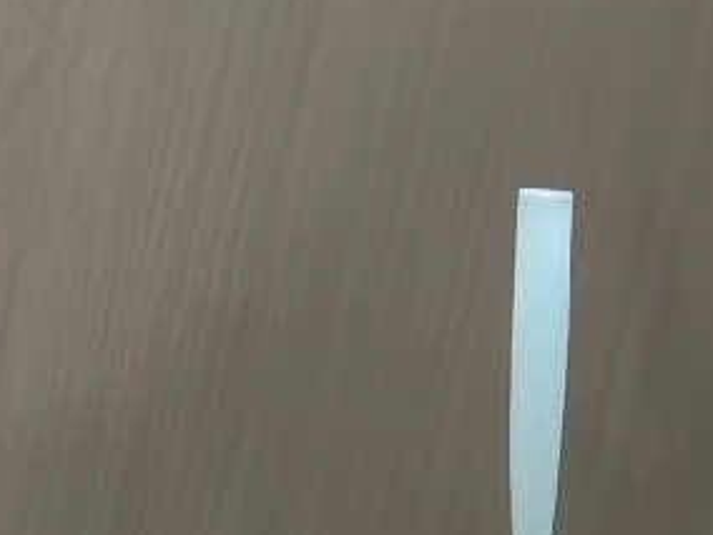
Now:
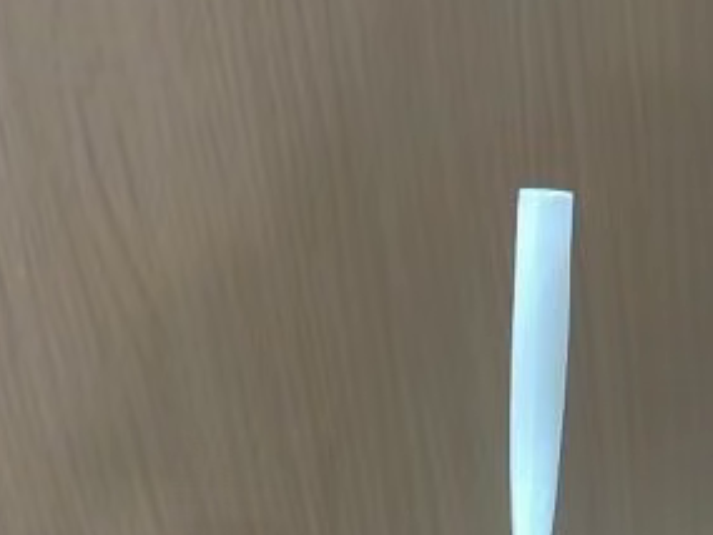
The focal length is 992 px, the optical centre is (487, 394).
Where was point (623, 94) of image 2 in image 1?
[505, 374]
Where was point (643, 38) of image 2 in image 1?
hidden
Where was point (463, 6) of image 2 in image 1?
[391, 252]
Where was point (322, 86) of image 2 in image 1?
[235, 281]
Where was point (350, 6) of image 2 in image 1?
[289, 218]
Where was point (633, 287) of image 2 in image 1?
out of view
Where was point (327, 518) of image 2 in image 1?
out of view
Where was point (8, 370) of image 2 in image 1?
out of view
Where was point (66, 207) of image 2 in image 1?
out of view
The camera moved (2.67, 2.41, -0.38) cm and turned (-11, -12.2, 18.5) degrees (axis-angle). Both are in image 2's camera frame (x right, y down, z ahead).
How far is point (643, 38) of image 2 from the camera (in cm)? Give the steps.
Match in image 1: hidden, so can't triangulate
Depth ~ 48.4 cm
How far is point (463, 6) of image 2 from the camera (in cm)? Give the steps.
Match in image 1: (391, 252)
Lens distortion: small
Corrected for the turn = (391, 252) rotated by (11, 12.2, -18.5) degrees = (527, 59)
Disparity in x = 527 - 463 = 64 px
Pixels from centre = 527 - 487 = 40 px
Depth = (focal length * move right - pixels from centre * move ahead) / disparity = (992 * 2.67 - 40 * (-0.38)) / 64 = (2648.64 - (-15.2)) / 64 = 2663.84 / 64 = 41.6 cm
